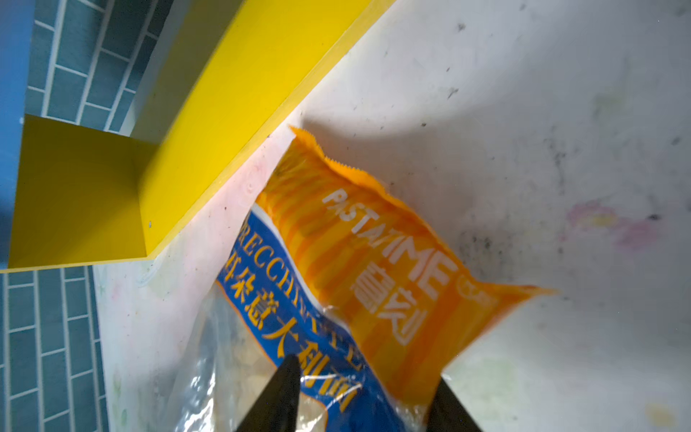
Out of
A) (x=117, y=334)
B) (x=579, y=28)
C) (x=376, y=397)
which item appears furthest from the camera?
(x=117, y=334)

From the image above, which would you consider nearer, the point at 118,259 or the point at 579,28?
the point at 579,28

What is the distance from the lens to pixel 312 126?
190 millimetres

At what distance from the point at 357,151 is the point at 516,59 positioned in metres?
0.093

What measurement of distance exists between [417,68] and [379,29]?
41 mm

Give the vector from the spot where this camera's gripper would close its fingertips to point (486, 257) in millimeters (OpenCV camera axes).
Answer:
(70, -35, 30)

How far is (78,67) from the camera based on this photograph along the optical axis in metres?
0.396

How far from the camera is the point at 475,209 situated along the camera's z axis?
0.416 feet

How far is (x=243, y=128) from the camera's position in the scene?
0.735 feet

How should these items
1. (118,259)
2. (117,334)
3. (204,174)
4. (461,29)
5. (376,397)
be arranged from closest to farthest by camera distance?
(376,397), (461,29), (204,174), (118,259), (117,334)

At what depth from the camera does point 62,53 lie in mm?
374

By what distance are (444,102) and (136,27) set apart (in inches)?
19.79

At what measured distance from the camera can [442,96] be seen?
135mm

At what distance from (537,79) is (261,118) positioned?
191mm

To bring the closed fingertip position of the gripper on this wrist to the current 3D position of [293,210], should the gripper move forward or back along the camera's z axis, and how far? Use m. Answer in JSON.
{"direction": "forward", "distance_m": 0.042}

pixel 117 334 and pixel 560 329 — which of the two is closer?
pixel 560 329

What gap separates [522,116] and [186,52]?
35.5cm

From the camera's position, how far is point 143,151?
14.51 inches

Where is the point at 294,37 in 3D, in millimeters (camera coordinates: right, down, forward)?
(-43, -133, 185)

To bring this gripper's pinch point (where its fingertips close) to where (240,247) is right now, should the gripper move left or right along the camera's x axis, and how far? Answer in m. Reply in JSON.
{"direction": "left", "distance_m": 0.069}

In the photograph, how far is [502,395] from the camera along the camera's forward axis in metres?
0.121

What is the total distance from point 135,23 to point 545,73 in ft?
1.772

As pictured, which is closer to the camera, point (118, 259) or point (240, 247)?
point (240, 247)

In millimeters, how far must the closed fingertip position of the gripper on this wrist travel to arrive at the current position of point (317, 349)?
19

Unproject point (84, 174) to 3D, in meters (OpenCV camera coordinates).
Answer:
(-0.367, -0.065, 0.336)

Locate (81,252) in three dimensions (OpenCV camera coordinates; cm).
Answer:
(-34.0, 3.1, 30.6)

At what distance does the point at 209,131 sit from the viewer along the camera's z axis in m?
0.259
